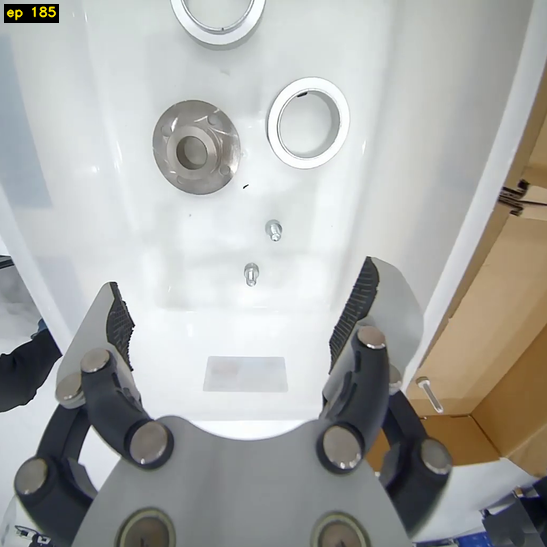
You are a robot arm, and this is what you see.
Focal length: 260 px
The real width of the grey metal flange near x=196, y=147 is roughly 54 mm.
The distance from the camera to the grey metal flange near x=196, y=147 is 150 mm.
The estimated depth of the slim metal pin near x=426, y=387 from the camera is 288 mm.
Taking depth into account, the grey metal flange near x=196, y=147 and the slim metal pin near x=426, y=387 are 353 mm apart.
